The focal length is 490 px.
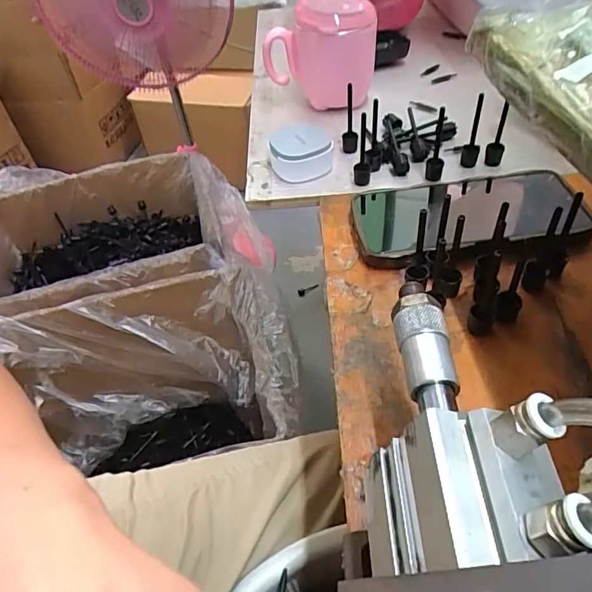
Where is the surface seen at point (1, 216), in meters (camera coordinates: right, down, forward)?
(-0.607, -0.163, 1.010)

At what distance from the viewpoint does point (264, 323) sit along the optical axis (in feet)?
2.17

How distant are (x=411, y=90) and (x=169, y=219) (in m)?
0.64

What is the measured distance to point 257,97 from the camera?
0.55 meters

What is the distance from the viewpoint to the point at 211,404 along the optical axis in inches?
36.20

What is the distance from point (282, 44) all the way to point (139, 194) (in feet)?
2.06

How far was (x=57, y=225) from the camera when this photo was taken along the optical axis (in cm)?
102.1

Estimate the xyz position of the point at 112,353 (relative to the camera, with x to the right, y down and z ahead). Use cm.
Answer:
(-29.3, 9.1, 78.2)

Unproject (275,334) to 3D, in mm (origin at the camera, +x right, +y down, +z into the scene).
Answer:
(-27, 51, 649)

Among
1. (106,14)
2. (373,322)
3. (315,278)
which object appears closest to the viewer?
(373,322)

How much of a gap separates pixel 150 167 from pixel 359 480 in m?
0.87

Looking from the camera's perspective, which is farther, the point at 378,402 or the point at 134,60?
the point at 134,60

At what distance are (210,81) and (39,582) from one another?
1503 millimetres

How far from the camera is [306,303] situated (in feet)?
4.31

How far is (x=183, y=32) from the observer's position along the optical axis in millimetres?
988

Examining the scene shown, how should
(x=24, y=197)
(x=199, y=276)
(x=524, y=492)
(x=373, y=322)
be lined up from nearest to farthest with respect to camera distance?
1. (x=524, y=492)
2. (x=373, y=322)
3. (x=199, y=276)
4. (x=24, y=197)

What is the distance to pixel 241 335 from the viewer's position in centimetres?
77.0

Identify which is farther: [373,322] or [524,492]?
[373,322]

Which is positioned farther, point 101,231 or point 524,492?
point 101,231

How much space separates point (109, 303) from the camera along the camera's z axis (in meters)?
0.74

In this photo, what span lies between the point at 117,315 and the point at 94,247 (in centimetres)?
30.1

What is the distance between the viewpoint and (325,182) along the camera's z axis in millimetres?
436

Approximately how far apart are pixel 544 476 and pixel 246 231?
3.000 ft
